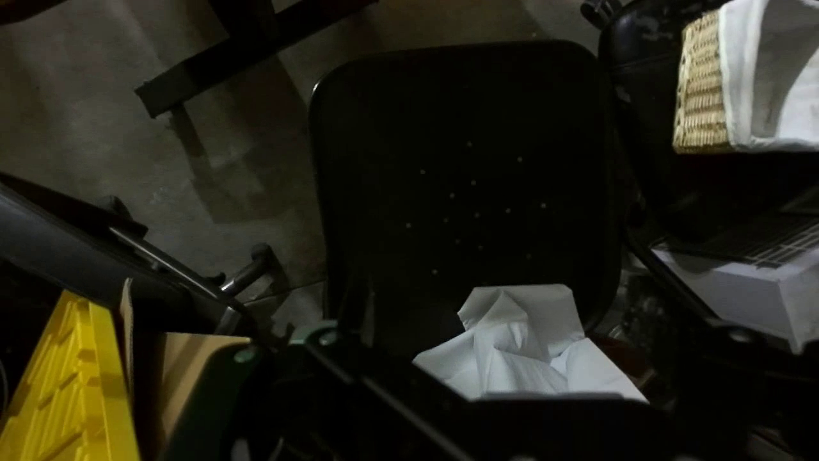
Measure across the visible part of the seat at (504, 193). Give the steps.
Physical size ~ 39.3 cm
Edges: (321, 211), (618, 183)
Size in pixels = sqrt((618 - 321)**2 + (211 - 183)**2) = 298 px
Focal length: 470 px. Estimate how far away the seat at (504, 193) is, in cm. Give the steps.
Distance = focal length * physical size / size in pixels = 470 * 39.3 / 298 = 62.0 cm
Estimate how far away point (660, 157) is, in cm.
100.9
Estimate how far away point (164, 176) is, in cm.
125.0
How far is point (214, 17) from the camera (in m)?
1.243
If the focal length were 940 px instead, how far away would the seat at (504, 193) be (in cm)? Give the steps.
Distance = focal length * physical size / size in pixels = 940 * 39.3 / 298 = 124.0 cm
